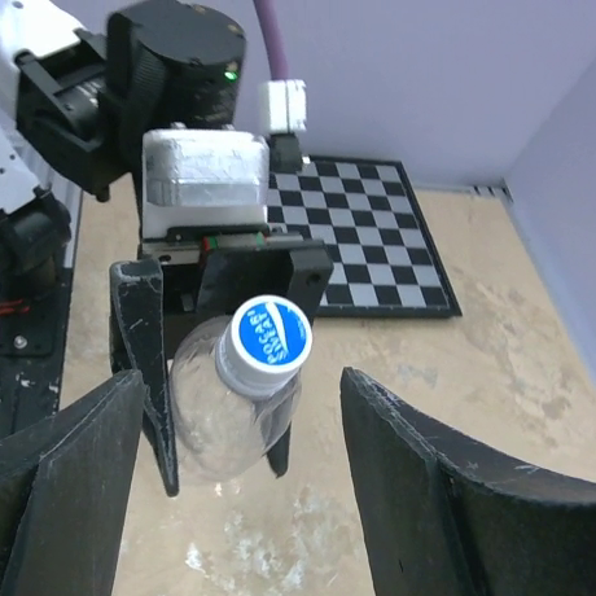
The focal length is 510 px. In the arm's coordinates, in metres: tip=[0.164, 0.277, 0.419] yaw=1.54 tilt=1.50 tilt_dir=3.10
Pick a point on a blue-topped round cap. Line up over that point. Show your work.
Blue-topped round cap: at (266, 334)
Where the gripper would land: (172, 584)
Gap right in the picture ≈ 0.010 m
Gap up in the picture ≈ 0.025 m
Picture right, in the arm's axes = (cos(yaw), sin(yaw)) = (cos(1.54), sin(1.54)) = (0.031, 1.000)
Picture up, in the arm's axes = (-sin(yaw), cos(yaw)) = (-1.000, 0.031)
Move = gap right * picture right + gap up * picture up = 0.010 * (0.031, 1.000) + 0.025 * (-1.000, 0.031) = (-0.025, 0.011) m
Target = tip + move = (0.164, 0.277) + (-0.025, 0.011) = (0.139, 0.288) m
Distance to move = sqrt((-0.025)^2 + 0.011^2) = 0.027 m
Lined up before moving (within 0.02 m)? 0.027 >= 0.02, so no
